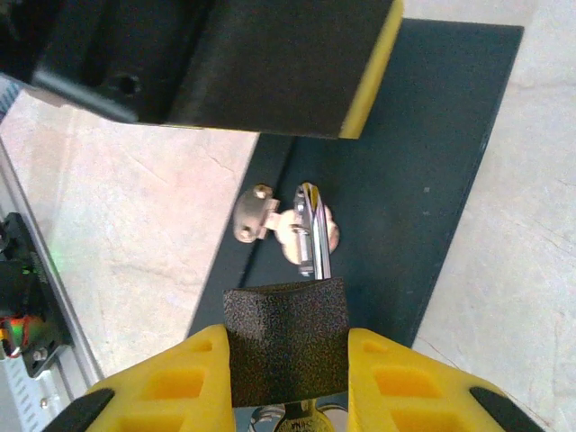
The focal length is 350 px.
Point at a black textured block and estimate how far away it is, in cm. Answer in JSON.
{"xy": [286, 361], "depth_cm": 8.8}
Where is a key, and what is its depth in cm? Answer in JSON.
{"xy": [312, 238], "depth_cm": 11.7}
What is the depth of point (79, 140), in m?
0.409
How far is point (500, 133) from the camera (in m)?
0.211
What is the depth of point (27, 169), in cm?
45.6
